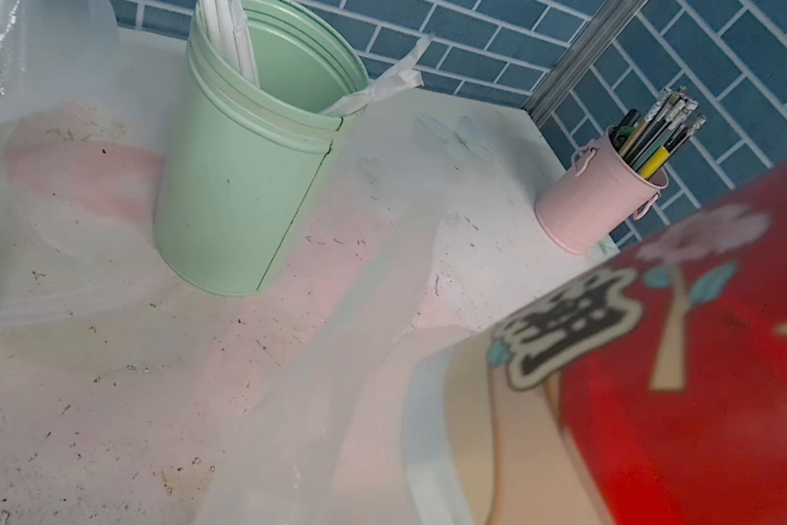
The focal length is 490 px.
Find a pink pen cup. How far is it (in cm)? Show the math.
Location: (600, 193)
Endpoints: (566, 171), (626, 218)
Apparent size = √((626 − 566)² + (218 − 171)²) = 76 px
Real size ≈ 8.9 cm
Depth = focal length × real size / apparent size = 490 × 8.9 / 76 = 57.4 cm
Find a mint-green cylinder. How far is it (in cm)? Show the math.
Location: (255, 141)
Endpoints: (175, 124), (329, 167)
Apparent size = √((329 − 175)² + (167 − 124)²) = 160 px
Real size ≈ 9.4 cm
Depth = focal length × real size / apparent size = 490 × 9.4 / 160 = 28.8 cm
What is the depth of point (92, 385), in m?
0.30
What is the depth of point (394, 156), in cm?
56.4
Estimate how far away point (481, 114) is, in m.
0.72
